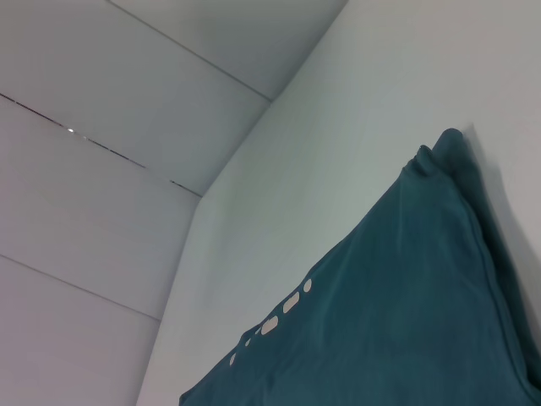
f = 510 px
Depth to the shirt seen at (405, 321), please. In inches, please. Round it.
about 13 in
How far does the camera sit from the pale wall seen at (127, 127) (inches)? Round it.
about 48 in
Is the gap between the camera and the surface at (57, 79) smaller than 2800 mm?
yes
